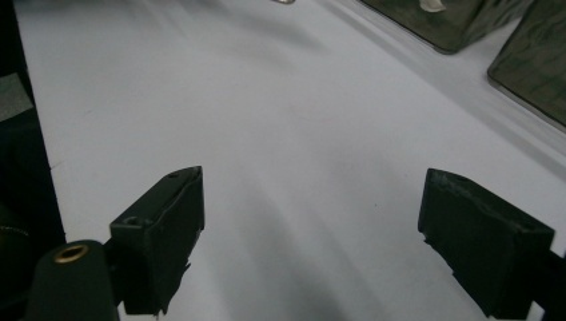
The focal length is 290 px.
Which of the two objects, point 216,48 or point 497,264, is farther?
point 216,48

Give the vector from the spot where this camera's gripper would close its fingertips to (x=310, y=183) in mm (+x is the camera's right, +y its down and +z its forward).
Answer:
(7, 4, 50)

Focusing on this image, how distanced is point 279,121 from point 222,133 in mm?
38

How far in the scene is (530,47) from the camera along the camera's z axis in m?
0.162

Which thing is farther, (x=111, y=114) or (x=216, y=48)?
(x=216, y=48)

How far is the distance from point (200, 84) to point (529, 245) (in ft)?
0.659

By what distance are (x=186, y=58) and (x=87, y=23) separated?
0.392 ft

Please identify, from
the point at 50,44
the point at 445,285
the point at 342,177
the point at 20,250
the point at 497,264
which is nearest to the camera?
the point at 497,264

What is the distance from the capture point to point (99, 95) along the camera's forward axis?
21.2 centimetres

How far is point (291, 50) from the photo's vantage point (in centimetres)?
22.5

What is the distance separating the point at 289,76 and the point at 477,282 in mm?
170

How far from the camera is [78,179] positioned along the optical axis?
0.173 m

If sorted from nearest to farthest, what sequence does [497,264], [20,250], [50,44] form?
[497,264], [20,250], [50,44]

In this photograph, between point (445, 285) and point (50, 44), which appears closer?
point (445, 285)

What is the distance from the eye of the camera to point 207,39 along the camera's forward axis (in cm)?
24.0

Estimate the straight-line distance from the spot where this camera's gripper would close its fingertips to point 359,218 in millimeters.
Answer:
52

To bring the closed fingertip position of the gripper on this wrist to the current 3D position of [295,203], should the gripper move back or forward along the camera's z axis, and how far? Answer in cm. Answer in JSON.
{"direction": "forward", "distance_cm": 4.4}

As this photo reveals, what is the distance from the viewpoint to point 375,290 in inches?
5.13

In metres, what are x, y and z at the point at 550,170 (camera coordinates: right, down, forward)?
(0.146, 0.005, 0.156)

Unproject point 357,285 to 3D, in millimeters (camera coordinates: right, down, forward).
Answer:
(34, 57, 132)

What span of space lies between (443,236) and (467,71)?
164 millimetres

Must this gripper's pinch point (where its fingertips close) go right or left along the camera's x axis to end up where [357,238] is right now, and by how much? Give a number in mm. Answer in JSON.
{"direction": "right", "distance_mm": 28}

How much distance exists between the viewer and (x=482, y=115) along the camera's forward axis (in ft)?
0.585

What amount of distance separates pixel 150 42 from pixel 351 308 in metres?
0.247

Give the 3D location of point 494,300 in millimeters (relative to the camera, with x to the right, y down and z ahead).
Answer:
(49, 32, 66)

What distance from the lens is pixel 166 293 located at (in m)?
0.068

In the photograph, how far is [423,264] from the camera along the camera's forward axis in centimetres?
13.5
